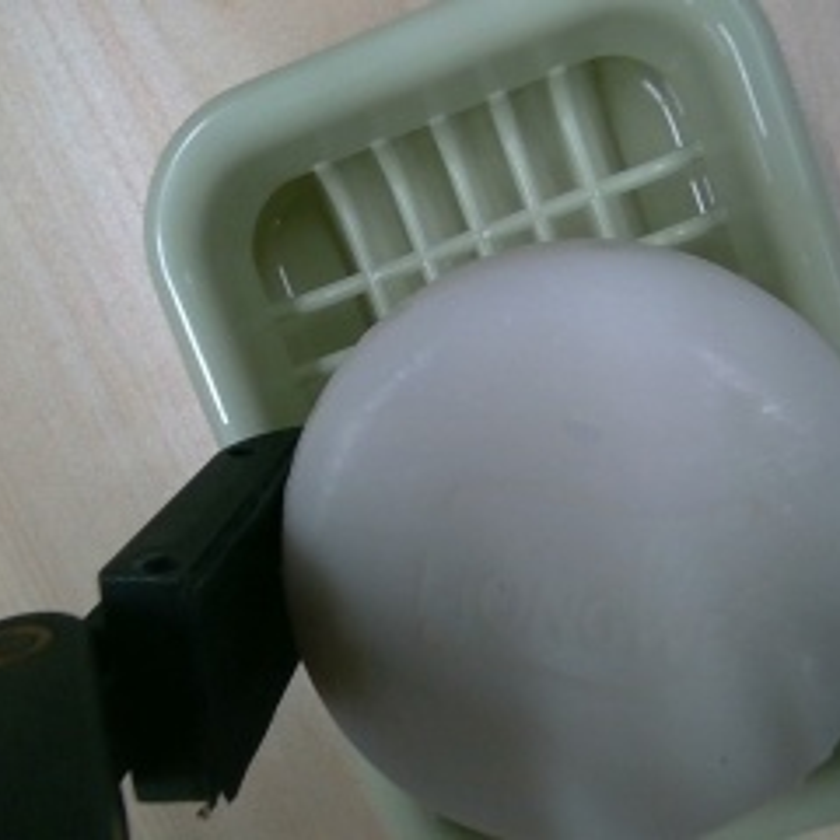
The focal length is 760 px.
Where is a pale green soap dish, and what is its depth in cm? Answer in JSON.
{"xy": [509, 124], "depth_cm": 10.5}
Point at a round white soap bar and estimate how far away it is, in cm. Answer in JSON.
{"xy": [596, 516], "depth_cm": 6.6}
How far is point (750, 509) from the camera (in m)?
0.066
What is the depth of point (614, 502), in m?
0.066
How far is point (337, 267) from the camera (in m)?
0.119
